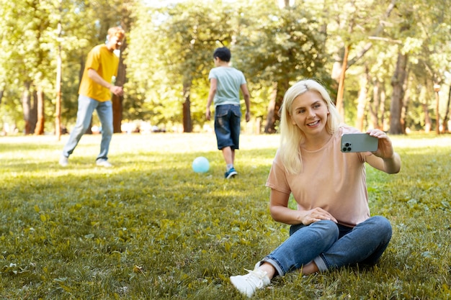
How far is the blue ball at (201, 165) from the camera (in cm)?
758.6
